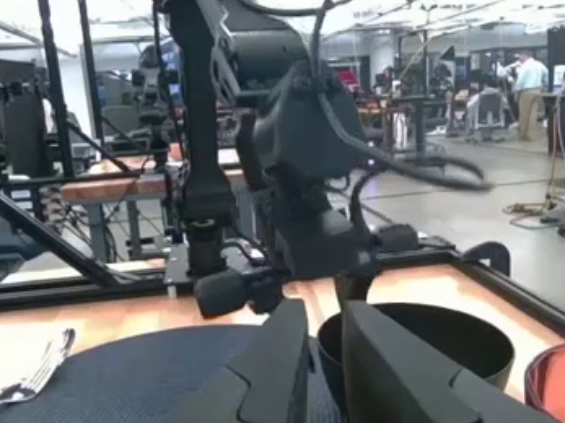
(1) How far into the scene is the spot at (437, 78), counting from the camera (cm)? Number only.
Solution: 522.7
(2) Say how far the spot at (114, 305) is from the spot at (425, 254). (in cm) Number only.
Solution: 47.6
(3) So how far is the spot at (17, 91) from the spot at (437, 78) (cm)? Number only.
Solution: 404.4
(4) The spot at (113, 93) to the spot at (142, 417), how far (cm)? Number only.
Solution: 330.8
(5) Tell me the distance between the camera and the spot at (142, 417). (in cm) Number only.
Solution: 46.7
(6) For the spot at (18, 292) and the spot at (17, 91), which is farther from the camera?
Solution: spot at (17, 91)
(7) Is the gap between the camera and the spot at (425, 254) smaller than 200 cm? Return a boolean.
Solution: true
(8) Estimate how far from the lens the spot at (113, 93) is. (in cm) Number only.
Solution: 347.6
